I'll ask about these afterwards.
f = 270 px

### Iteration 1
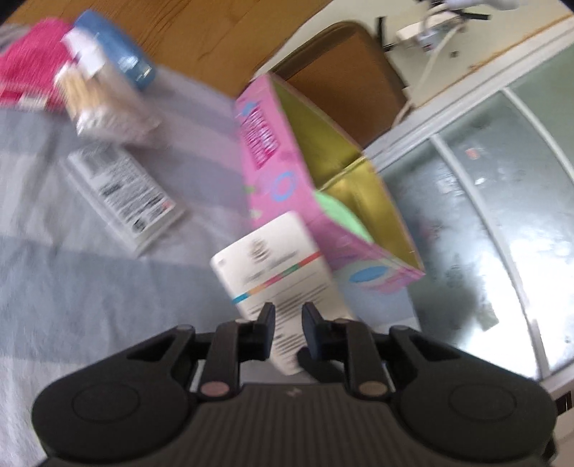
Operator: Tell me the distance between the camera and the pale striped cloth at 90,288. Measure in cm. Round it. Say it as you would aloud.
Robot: Eleven centimetres.
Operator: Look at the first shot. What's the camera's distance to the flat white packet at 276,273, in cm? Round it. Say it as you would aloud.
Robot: Seventeen centimetres.

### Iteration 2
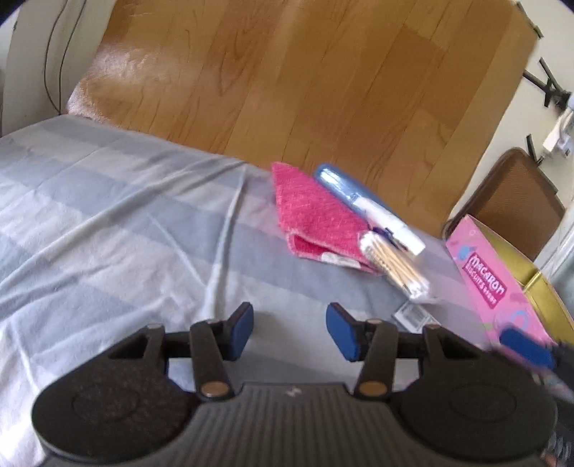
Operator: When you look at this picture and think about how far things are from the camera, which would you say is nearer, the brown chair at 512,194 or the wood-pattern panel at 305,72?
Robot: The wood-pattern panel.
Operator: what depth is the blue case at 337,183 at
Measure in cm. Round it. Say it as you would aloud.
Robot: Thirty-one centimetres.
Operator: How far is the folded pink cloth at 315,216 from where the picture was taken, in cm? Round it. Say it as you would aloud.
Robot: Twenty-four centimetres.
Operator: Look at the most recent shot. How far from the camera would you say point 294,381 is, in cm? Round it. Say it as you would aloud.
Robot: Fourteen centimetres.

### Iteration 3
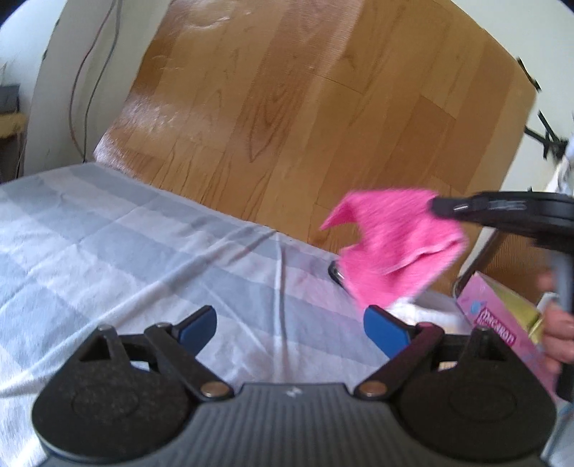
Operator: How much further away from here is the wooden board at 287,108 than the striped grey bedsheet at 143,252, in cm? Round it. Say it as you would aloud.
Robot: Eighteen centimetres.
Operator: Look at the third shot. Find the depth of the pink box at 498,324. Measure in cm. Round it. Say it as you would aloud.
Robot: Thirty-one centimetres.
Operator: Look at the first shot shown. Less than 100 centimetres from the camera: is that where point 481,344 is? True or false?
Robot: True.

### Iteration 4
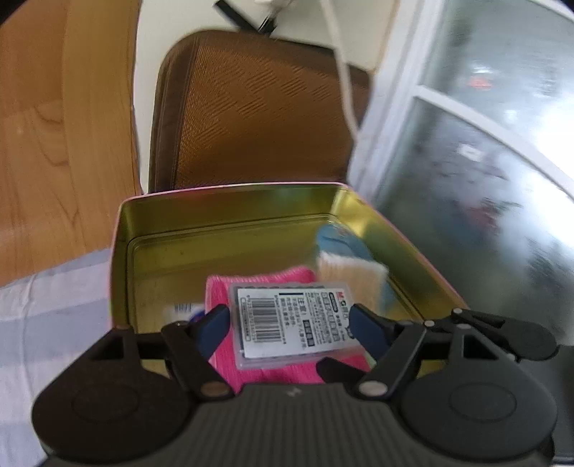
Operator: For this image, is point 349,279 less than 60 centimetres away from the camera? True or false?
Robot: True.
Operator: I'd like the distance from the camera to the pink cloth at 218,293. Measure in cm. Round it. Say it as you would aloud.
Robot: Twenty-four centimetres.
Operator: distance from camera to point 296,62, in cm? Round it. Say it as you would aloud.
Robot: Twenty-nine centimetres.
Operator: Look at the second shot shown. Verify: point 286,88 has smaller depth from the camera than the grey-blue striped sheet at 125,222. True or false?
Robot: False.
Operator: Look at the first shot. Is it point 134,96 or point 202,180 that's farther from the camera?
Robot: Point 202,180.

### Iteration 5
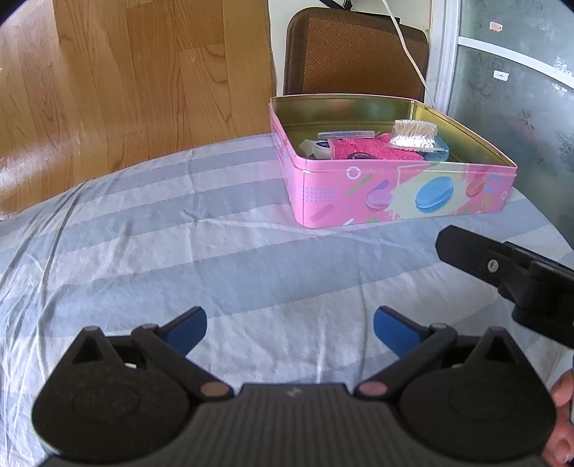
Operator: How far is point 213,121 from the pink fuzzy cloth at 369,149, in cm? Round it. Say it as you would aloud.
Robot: Thirty-two centimetres.
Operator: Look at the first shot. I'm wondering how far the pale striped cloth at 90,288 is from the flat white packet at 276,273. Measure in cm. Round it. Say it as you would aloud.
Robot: Eleven centimetres.
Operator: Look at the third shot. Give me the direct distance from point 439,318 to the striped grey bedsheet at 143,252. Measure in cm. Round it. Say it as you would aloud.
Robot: Thirty-nine centimetres.
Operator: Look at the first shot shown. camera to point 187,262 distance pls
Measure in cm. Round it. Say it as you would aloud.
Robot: Seventeen centimetres.
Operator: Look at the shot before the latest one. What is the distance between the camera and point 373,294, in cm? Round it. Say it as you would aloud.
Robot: Twenty-four centimetres.
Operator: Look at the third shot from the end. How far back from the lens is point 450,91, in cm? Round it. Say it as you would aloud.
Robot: Thirty-five centimetres.
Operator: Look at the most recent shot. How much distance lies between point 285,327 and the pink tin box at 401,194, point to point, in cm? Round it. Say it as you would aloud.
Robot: Seventeen centimetres.
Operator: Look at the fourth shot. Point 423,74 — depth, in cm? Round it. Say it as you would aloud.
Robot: Thirty-five centimetres.
